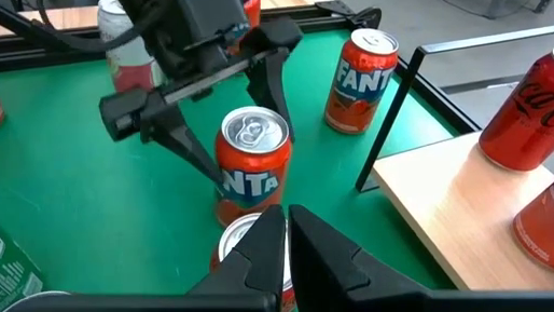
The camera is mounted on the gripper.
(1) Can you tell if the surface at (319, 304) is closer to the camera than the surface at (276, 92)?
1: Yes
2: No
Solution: 1
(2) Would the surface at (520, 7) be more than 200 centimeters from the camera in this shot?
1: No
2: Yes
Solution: 2
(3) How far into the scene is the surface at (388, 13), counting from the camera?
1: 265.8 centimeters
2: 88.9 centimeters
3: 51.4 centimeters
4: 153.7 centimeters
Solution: 1
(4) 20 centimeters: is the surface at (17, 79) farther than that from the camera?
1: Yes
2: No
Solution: 1
